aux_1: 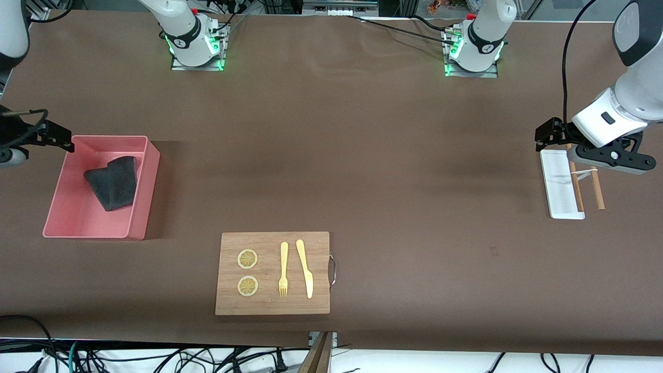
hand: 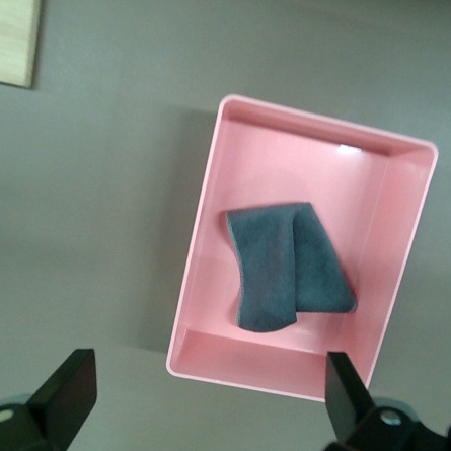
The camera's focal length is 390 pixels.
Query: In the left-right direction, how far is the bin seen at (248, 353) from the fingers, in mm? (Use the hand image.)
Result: 25 millimetres right to line up with the bin seen at (248, 353).
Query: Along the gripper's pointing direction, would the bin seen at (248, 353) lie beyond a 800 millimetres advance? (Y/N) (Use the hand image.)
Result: N.
